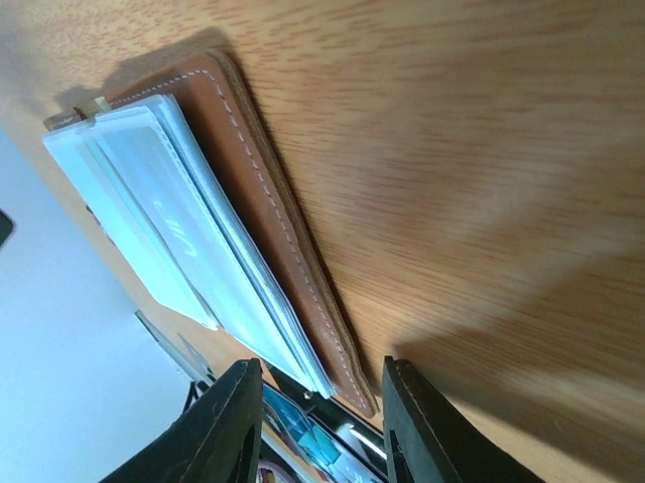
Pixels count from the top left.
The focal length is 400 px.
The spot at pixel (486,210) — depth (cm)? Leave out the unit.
5.1

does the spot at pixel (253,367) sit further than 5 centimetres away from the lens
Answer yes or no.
Yes

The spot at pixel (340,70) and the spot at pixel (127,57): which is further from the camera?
spot at pixel (127,57)

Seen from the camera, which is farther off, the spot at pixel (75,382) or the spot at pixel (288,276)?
spot at pixel (75,382)

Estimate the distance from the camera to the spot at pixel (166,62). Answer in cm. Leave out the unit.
8.6

